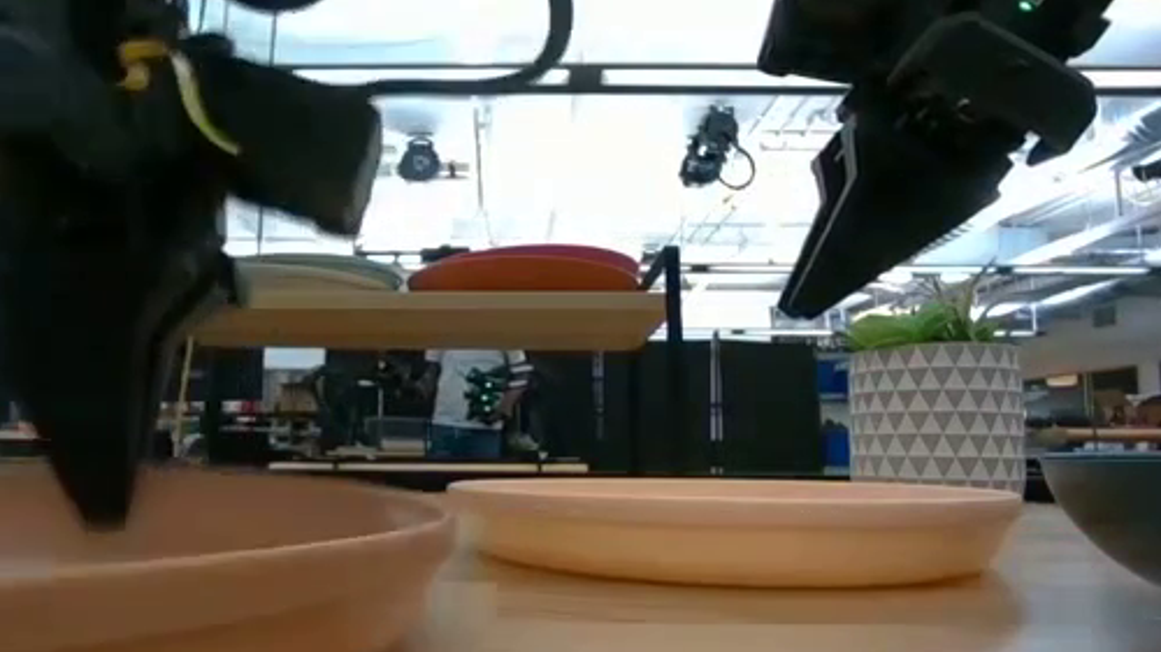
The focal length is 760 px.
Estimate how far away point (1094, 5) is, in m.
0.277
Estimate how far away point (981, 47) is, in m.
0.225
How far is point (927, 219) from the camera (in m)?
0.280
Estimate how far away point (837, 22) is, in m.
0.294
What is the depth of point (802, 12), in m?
0.296
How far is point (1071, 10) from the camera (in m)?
0.276
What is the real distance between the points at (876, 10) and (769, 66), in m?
0.061
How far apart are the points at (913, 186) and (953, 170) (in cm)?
2.3
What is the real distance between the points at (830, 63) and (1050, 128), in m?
0.119
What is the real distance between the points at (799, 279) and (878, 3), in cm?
10.5
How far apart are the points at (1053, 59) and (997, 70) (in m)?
0.015
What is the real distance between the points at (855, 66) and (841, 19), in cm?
3.3
